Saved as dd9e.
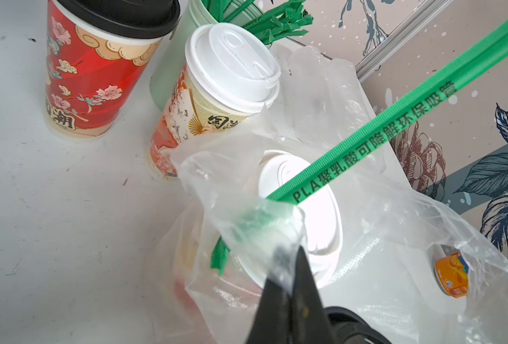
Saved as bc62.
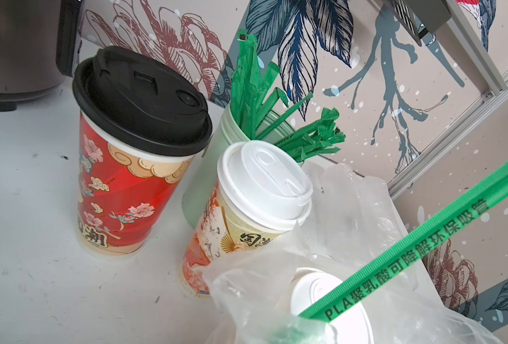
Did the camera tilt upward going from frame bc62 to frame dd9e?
no
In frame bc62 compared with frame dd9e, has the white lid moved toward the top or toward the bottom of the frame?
toward the bottom
